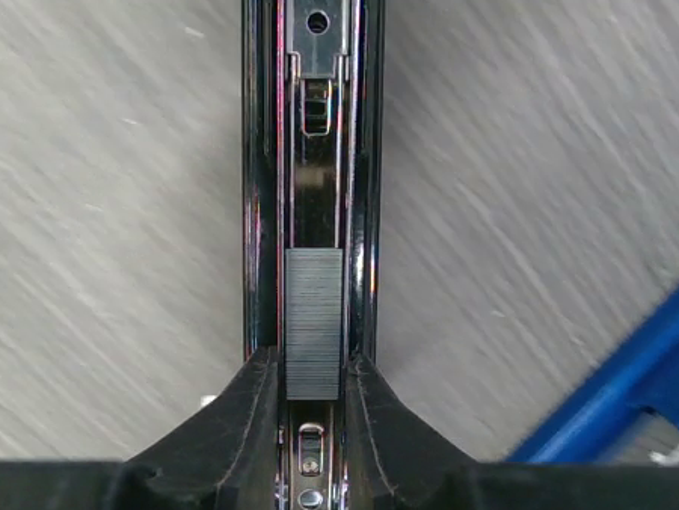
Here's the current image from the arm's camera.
Prompt: in the picture how much farther away point x=139, y=364 is than point x=249, y=118
Response: by 1.1 inches

Prompt: Guess how far point x=39, y=270 is from the lens.
Response: About 5.9 inches from the camera.

Prompt: In this photo, does point x=412, y=251 lie less than 4 inches from the point the shot was taken from? Reply YES or NO.
Response: NO

Prompt: What distance separates point x=353, y=12 from point x=249, y=101?
Response: Around 1.1 inches, point to point.

Prompt: Is the separation between point x=249, y=101 and the camera under 9 inches? Reply YES or NO.
Response: YES

Prompt: distance camera point x=353, y=12
Response: I'd say 4.8 inches.

Prompt: How far into the scene is point x=218, y=68, counting from the camera?
Response: Maybe 5.6 inches.

